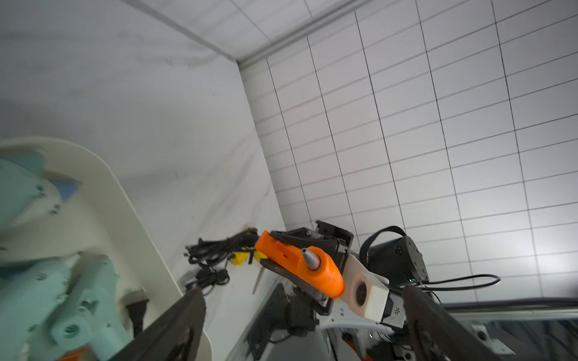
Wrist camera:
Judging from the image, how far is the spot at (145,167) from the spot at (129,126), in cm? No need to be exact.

7 centimetres

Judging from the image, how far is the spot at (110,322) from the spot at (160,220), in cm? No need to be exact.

16 centimetres

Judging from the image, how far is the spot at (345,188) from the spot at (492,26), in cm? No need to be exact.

59 centimetres

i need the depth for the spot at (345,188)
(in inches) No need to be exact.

29 inches

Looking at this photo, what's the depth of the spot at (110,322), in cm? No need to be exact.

24 centimetres

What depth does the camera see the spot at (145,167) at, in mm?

358 millimetres

